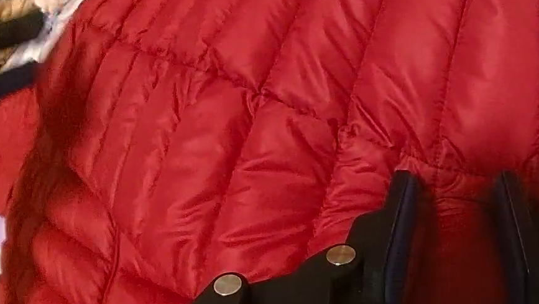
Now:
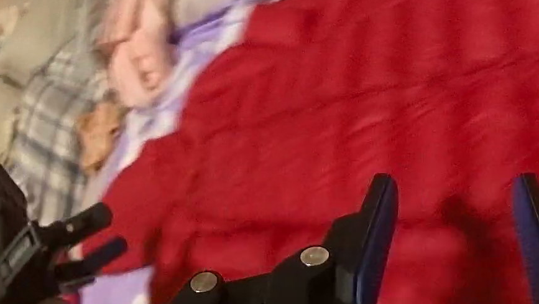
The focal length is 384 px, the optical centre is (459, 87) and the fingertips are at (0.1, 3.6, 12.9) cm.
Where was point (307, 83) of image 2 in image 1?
[190, 34]
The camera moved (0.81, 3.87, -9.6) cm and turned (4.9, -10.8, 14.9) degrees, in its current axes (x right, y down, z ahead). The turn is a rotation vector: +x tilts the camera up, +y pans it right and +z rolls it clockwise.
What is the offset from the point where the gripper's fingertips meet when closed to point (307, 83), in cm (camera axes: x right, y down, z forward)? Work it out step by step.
In image 1: (190, 34)
Lens distortion: too large to triangulate
Estimated depth ≈ 29.1 cm
Right of the camera ≈ -12.2 cm
Down from the camera ≈ -0.4 cm
From the fingertips = (right, down, depth) - fingertips = (-12.2, -0.4, 29.1) - (0.1, 3.6, 12.9) = (-12.3, -4.0, 16.2) cm
Between the fingers? no
